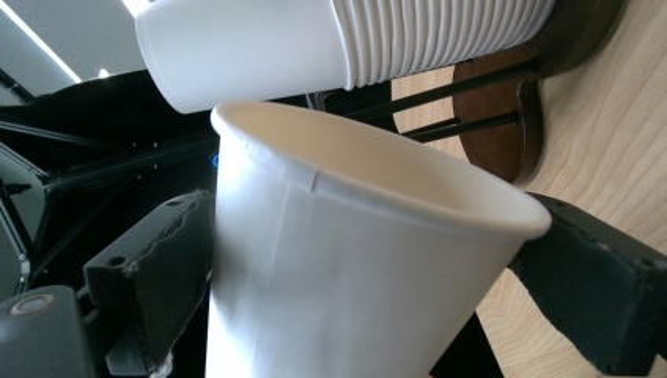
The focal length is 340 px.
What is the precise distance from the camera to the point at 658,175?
0.454 feet

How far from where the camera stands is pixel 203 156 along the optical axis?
1552mm

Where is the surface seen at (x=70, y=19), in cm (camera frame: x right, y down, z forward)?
(-184.3, -118.5, 238.5)

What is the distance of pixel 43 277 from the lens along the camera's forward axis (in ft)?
4.747

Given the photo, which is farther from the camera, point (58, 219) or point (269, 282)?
point (58, 219)

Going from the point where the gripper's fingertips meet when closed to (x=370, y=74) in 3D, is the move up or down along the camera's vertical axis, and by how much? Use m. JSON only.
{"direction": "up", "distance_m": 0.063}

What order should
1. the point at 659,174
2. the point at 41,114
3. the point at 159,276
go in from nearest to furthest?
the point at 159,276, the point at 659,174, the point at 41,114

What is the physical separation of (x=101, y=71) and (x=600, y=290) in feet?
10.760

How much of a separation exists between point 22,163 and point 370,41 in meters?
1.814

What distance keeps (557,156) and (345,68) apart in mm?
136

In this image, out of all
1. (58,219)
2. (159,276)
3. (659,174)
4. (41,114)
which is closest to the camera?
(159,276)

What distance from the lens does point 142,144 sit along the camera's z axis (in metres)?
1.503

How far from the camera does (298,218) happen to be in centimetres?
5.3

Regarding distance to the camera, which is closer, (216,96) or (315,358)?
(315,358)

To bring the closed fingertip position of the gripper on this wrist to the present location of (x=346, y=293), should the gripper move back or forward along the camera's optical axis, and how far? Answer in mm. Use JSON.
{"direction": "back", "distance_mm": 48}

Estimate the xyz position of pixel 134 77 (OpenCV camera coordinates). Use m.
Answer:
(-0.770, -0.430, 1.321)

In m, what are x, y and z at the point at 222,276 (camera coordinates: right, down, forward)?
(-0.023, 0.019, 0.072)

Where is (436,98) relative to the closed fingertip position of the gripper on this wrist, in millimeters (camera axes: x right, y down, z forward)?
(46, -54, 66)

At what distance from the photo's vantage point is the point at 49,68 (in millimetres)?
2262

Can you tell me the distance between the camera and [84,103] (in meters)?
1.352

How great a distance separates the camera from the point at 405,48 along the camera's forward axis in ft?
0.516

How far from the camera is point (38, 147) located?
55.65 inches

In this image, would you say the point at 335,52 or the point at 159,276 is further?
the point at 335,52

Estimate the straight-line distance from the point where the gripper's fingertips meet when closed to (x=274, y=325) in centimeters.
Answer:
5.1

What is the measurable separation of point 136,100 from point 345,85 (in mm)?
1471

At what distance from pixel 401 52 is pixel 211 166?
4.974ft

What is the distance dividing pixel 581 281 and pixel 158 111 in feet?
5.227
